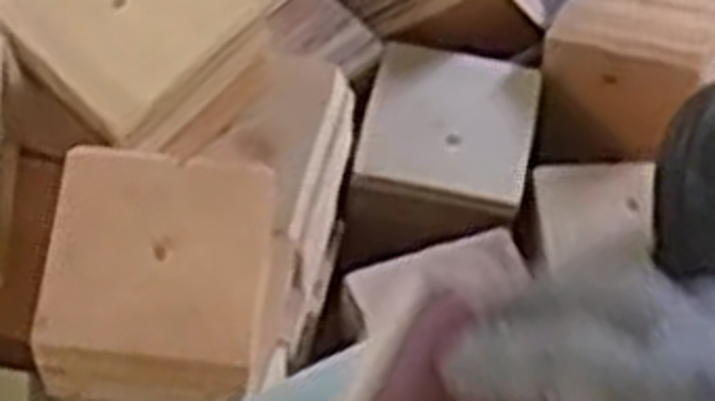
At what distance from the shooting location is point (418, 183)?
2.825 ft

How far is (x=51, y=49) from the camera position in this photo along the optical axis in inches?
27.40

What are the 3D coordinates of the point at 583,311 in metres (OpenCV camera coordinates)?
(0.065, 0.032, 0.456)

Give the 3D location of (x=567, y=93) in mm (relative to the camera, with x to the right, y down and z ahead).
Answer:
(118, -60, 892)

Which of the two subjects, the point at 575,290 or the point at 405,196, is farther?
the point at 405,196

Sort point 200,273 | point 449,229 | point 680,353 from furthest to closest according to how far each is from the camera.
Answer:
1. point 449,229
2. point 200,273
3. point 680,353

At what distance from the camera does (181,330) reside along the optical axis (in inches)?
24.88

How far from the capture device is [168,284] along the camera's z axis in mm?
641

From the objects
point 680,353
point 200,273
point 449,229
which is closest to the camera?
point 680,353

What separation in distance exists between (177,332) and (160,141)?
107 millimetres

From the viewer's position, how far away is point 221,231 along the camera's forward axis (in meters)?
0.66

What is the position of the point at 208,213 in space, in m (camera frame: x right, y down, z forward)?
(-0.063, 0.005, 0.658)

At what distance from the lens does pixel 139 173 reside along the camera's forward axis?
2.172ft

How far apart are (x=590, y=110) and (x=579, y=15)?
0.206 ft

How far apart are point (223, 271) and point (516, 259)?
24.1 centimetres

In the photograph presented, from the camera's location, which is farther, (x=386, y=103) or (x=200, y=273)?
(x=386, y=103)

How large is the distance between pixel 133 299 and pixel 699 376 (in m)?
0.29

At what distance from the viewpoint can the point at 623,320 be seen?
44.8cm

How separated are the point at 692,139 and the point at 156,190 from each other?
0.964ft

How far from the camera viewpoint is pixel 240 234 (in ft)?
2.18

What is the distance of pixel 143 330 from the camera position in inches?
24.90

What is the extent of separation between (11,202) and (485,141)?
27.1 centimetres
